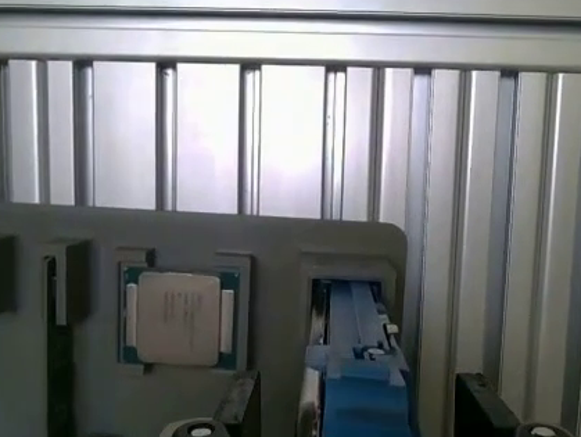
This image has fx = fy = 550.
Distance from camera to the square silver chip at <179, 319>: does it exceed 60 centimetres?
no
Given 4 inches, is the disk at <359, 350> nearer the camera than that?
no
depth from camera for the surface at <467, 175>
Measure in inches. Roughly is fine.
10 inches or so.
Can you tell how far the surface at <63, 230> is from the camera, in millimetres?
Looks like 255 millimetres.
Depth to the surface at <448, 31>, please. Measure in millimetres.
247 millimetres from the camera.
